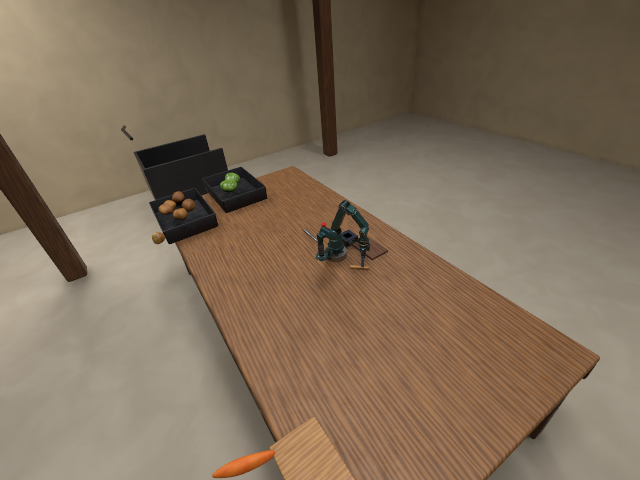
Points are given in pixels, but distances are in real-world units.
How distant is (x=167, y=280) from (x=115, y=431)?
1.51 m

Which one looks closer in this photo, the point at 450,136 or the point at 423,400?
the point at 423,400

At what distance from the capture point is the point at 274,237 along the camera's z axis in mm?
2553

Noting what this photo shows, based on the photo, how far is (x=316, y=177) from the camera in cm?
515.0

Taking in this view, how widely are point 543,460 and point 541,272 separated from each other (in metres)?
1.75

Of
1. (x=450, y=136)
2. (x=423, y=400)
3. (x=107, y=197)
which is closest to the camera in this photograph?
(x=423, y=400)

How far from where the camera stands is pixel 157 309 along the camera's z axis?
10.189ft

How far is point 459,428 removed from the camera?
1.35m

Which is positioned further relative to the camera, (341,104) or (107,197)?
(341,104)

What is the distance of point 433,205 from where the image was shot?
166.24 inches

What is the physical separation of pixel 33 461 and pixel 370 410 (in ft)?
7.43

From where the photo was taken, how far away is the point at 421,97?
23.474 ft

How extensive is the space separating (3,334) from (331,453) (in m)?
3.39

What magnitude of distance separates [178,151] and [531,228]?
4502mm

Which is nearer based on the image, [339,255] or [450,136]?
[339,255]

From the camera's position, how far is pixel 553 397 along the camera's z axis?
1421mm

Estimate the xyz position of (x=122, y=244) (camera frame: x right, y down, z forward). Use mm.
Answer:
(-2429, 55, 4042)

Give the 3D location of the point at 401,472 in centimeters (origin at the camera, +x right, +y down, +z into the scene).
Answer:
(30.8, 87.8, 124.1)

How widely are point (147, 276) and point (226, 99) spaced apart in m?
3.16

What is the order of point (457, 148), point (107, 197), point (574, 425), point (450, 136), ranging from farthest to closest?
point (450, 136), point (457, 148), point (107, 197), point (574, 425)

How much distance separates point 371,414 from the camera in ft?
4.66

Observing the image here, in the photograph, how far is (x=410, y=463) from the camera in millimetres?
1263

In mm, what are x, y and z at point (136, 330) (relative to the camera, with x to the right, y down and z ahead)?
(-1629, 803, 2917)
